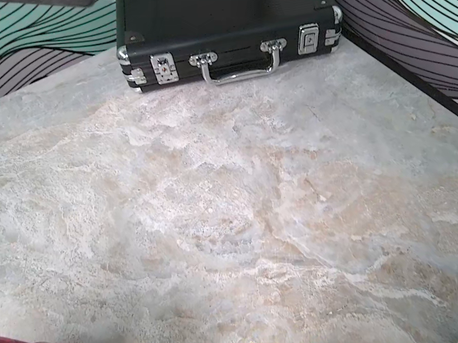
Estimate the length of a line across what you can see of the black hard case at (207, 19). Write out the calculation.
True size ~ 29.3 cm
Opposite edges: (116, 34), (333, 0)
Size in pixels = sqrt((333 - 116)**2 + (34 - 0)**2) = 220 px
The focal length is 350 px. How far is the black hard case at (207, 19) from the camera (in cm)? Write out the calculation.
Depth = focal length * true size / size in pixels = 350 * 29.3 / 220 = 46.6 cm
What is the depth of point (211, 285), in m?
0.33
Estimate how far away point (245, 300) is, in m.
0.32
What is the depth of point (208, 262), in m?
0.34
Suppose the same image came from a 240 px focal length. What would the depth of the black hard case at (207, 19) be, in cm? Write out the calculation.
Depth = focal length * true size / size in pixels = 240 * 29.3 / 220 = 32.0 cm
